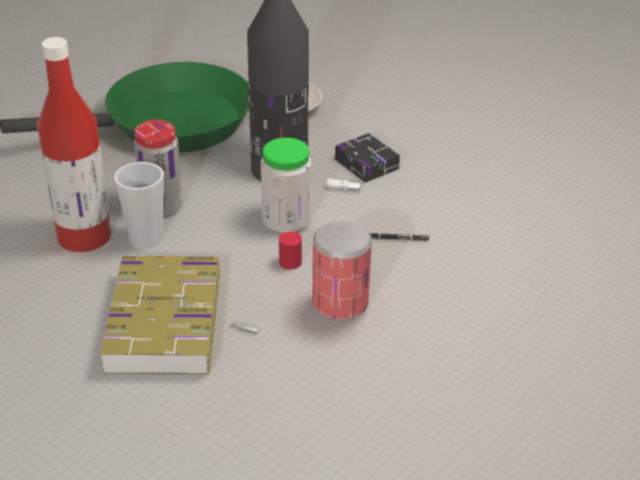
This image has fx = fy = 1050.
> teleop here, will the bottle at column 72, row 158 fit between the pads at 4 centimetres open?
no
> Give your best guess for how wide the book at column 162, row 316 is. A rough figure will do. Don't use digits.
thirteen centimetres
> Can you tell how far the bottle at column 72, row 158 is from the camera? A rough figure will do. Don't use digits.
one hundred thirty-six centimetres
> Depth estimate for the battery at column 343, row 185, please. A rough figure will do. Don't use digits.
one hundred fifty-seven centimetres
